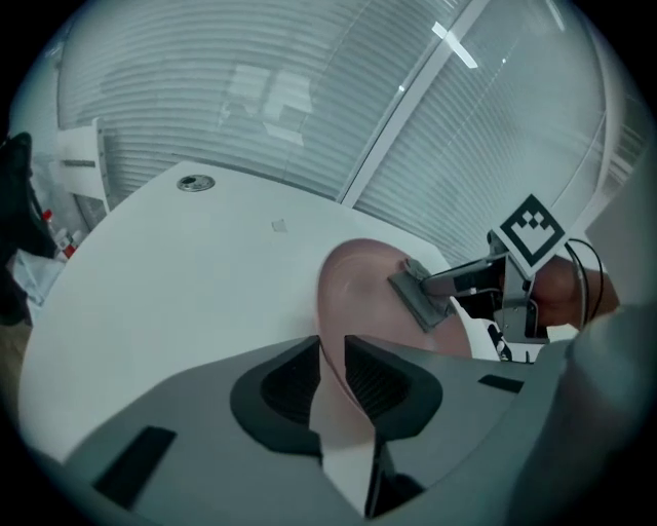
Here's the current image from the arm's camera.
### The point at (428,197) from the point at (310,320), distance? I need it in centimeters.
Best guess: 45.8 cm.

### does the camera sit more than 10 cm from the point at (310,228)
yes

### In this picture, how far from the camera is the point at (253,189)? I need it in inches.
It's about 9.9 in away.

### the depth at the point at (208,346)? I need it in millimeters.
Roughly 95 mm from the viewpoint.

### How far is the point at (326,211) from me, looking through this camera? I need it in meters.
Roughly 0.307 m.

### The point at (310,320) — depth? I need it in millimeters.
150 mm from the camera.

